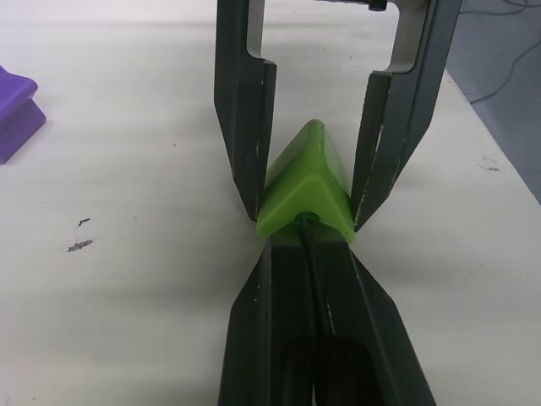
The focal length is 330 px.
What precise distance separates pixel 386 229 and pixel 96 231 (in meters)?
0.10

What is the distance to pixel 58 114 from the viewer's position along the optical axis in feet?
0.49

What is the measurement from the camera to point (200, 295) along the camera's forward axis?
0.317 feet

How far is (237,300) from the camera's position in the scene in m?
0.07

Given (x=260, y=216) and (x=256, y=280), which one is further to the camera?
(x=260, y=216)

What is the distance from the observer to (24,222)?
0.11 m

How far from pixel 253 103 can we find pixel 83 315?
7.6 cm

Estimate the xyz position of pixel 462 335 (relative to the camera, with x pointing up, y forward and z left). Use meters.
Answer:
(-0.037, 0.091, -0.054)

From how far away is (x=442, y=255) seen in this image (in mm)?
107

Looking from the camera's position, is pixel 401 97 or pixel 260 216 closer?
pixel 401 97

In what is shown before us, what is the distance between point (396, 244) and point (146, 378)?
82 millimetres

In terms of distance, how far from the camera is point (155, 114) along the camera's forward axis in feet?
0.50

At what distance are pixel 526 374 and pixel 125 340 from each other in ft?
0.35

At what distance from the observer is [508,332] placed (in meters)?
0.09

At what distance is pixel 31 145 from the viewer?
0.451 ft

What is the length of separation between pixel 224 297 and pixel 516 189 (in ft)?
0.39

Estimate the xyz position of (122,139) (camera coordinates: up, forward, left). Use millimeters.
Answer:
(26, 140, 63)

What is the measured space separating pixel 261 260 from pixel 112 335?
0.05 metres

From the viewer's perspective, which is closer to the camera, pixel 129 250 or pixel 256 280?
pixel 256 280

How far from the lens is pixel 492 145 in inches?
5.68

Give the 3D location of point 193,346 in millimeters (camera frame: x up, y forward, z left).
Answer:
(-38, 88, 21)
